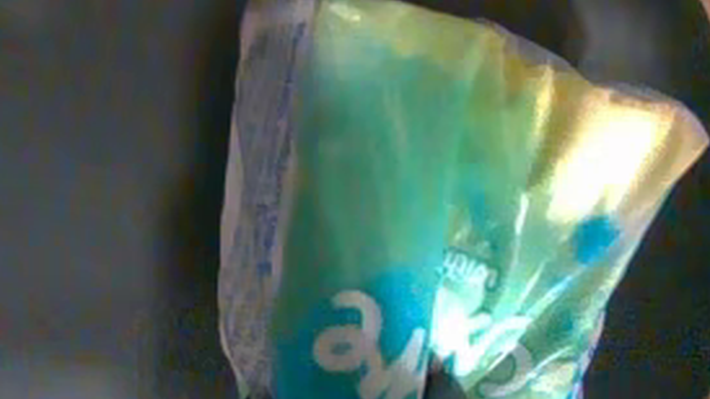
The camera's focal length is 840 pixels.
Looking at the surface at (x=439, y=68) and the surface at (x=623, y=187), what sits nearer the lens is the surface at (x=439, y=68).
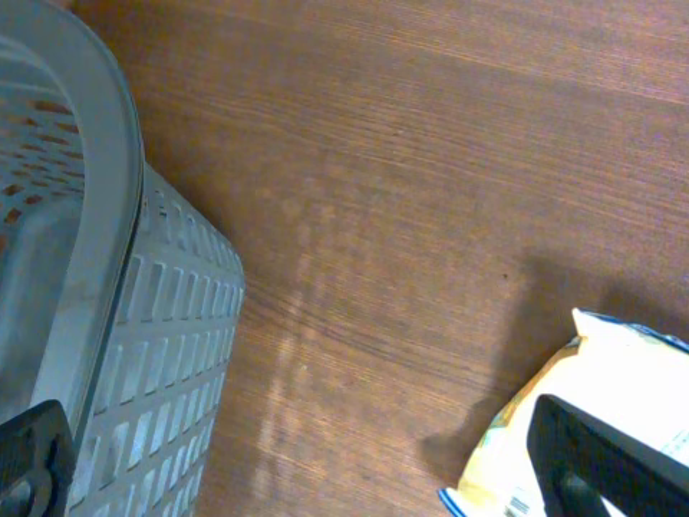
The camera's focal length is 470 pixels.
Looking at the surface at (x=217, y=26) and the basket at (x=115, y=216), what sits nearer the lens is the basket at (x=115, y=216).
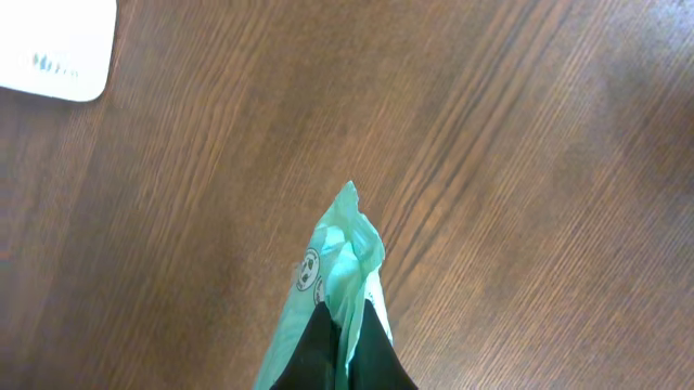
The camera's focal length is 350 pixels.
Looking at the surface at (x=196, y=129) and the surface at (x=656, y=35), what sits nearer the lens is the surface at (x=656, y=35).
